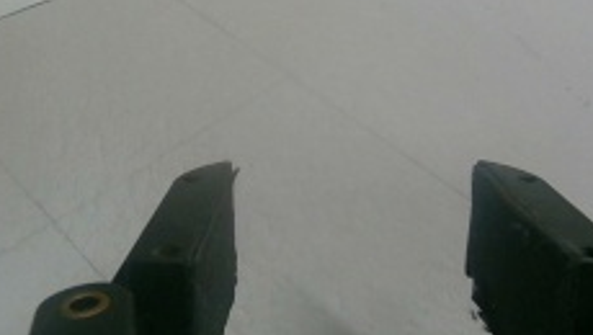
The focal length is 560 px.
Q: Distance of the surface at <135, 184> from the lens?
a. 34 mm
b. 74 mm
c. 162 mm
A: c
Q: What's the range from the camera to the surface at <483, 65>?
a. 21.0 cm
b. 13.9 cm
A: a
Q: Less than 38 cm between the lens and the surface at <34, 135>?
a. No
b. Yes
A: b
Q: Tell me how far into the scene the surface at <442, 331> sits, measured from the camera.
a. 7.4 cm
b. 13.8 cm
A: b
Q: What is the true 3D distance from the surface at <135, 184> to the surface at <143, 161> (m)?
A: 0.009 m
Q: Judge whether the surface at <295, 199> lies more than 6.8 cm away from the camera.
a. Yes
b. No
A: a
